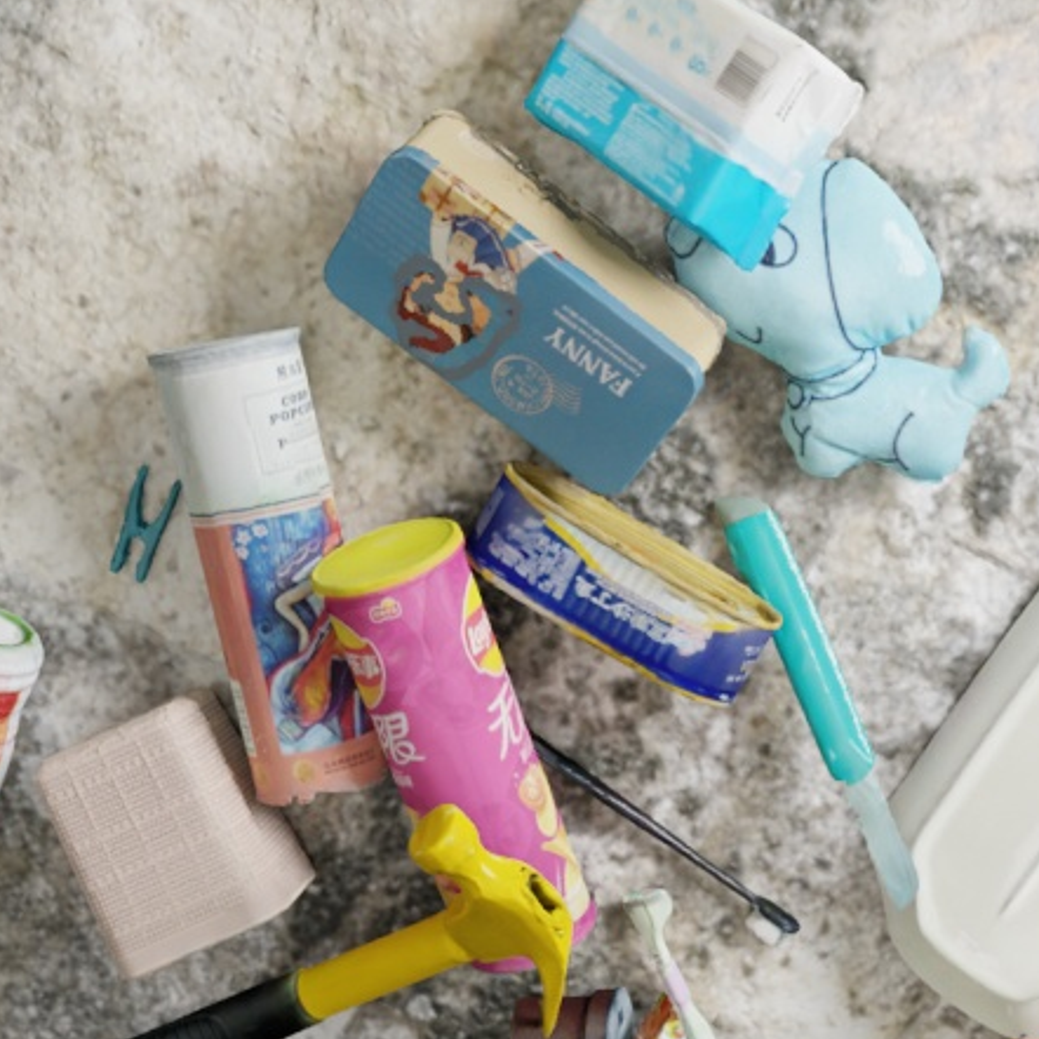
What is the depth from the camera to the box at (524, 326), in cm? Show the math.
Edge pixels: (367, 186), (677, 422)
Actual size across the line of sight ≈ 17.5 cm
Size in the image = √((677 - 367)² + (422 - 186)²) = 390 px
Focal length ≈ 2160 px
Depth = focal length × actual size / size in the image = 2160 × 17.5 / 390 = 96.9 cm
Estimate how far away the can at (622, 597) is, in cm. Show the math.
Edge pixels: (484, 503), (754, 663)
Actual size across the line of sight ≈ 14.6 cm
Size in the image = √((754 - 484)² + (663 - 503)²) = 314 px
Depth = focal length × actual size / size in the image = 2160 × 14.6 / 314 = 100.4 cm
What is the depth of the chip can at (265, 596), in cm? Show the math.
Edge pixels: (226, 338), (325, 794)
Actual size across the line of sight ≈ 22.0 cm
Size in the image = √((325 - 226)² + (794 - 338)²) = 467 px
Depth = focal length × actual size / size in the image = 2160 × 22.0 / 467 = 101.8 cm
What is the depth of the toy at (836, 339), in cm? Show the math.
Edge pixels: (667, 227), (957, 467)
Actual size across the line of sight ≈ 17.0 cm
Size in the image = √((957 - 667)² + (467 - 227)²) = 376 px
Depth = focal length × actual size / size in the image = 2160 × 17.0 / 376 = 97.7 cm
